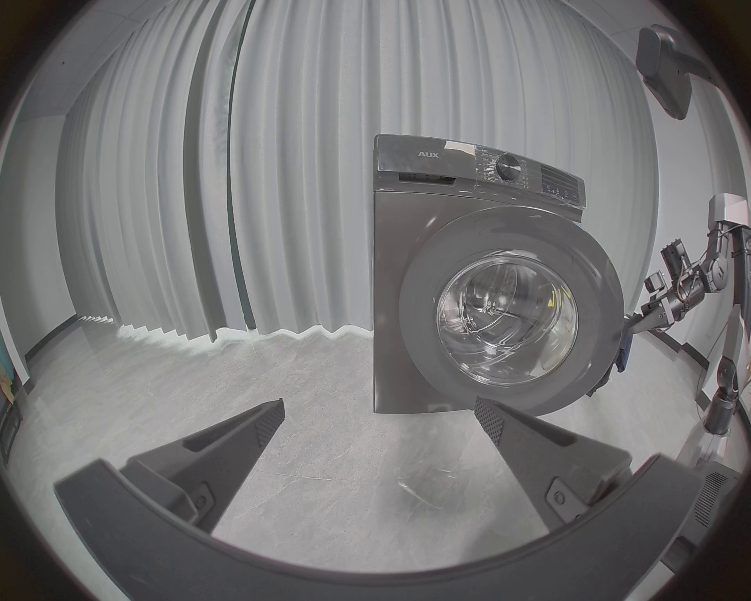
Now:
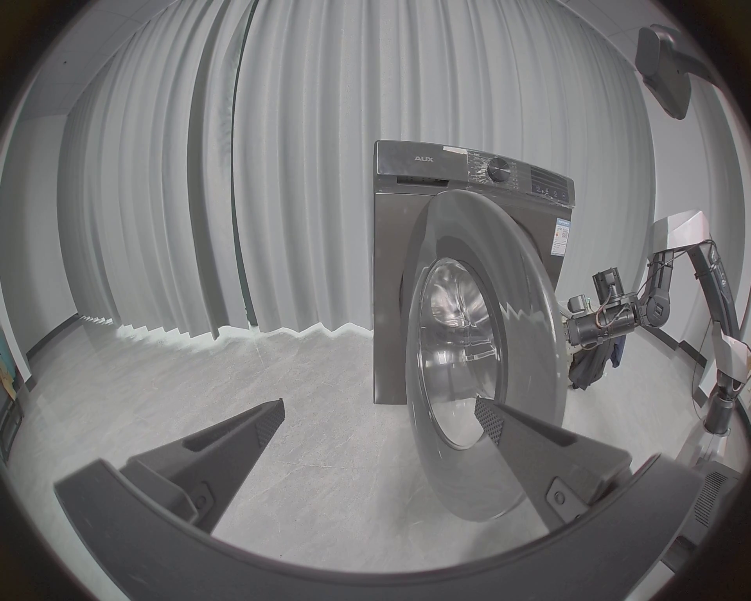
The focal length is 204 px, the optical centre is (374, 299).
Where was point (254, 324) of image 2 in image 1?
[252, 327]
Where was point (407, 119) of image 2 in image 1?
[408, 116]
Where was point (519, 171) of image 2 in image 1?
[529, 169]
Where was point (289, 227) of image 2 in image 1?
[287, 228]
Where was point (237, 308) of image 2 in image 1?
[235, 311]
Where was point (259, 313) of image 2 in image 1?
[257, 315]
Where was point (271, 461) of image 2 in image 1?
[268, 472]
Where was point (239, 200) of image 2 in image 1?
[235, 200]
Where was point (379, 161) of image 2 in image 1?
[379, 157]
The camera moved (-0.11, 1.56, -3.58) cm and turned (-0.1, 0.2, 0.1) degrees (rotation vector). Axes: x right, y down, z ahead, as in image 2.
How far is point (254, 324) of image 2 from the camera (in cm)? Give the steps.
Same point in image 1: (252, 327)
Lens distortion: too large to triangulate
Estimated depth ≈ 115.0 cm
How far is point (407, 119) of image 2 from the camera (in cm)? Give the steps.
Same point in image 1: (408, 116)
Lens distortion: too large to triangulate
Estimated depth ≈ 73.0 cm
